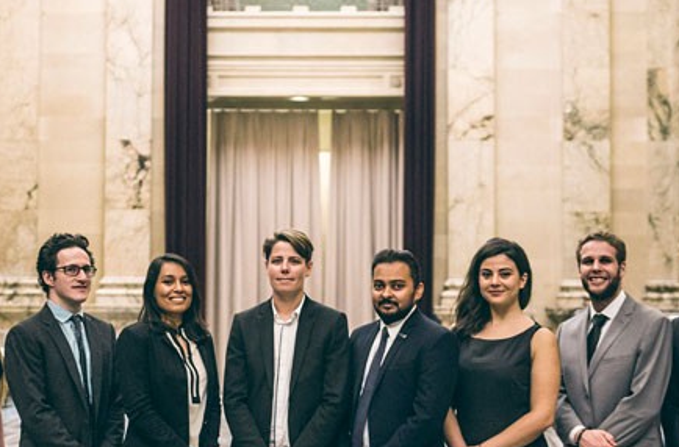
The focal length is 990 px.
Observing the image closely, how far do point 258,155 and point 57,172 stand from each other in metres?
2.77

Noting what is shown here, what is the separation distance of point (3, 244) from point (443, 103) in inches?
221

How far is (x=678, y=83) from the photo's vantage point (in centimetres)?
1215

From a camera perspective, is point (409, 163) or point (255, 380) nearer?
point (255, 380)

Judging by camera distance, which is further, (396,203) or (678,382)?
(396,203)

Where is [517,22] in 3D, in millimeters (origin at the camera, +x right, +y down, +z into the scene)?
(2143, -2432, 12169)

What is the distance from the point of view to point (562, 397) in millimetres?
3993

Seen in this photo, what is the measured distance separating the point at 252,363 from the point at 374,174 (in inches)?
376

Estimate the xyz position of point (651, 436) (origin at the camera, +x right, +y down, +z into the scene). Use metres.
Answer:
(1.17, 0.80, 3.80)

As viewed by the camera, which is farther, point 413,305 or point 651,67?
point 651,67

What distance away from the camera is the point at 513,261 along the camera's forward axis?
3832mm

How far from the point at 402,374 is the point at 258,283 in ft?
31.3

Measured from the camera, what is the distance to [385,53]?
40.5 feet

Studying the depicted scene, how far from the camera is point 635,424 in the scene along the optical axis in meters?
3.76

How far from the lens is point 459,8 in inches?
478

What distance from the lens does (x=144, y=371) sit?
12.4 feet

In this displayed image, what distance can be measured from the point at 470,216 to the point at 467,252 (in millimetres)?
438

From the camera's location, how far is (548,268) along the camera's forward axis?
12.0 meters

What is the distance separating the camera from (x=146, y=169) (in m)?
12.0

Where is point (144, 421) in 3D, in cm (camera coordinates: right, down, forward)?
(-73, 75, 370)

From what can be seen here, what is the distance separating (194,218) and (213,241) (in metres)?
1.39
